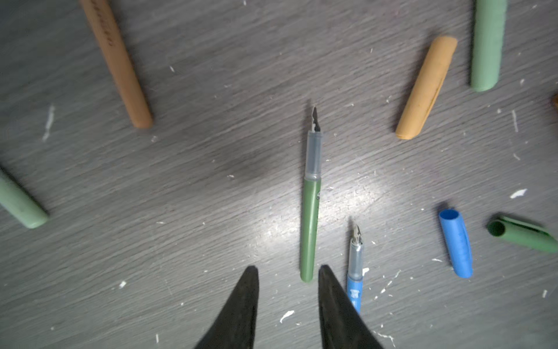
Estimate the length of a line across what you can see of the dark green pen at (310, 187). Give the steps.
Actual span ~ 12.0 cm
Endpoints: (303, 281), (317, 116)
Apparent span = sqrt((317 - 303)**2 + (281 - 116)**2) = 166 px
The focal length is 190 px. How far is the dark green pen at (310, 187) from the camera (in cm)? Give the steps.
Depth = focal length * actual span / apparent span = 190 * 12.0 / 166 = 13.7 cm
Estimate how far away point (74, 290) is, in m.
0.151
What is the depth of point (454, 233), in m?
0.149
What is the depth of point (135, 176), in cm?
13.2
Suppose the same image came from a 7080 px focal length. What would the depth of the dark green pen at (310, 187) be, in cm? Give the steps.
Depth = focal length * actual span / apparent span = 7080 * 12.0 / 166 = 511.8 cm
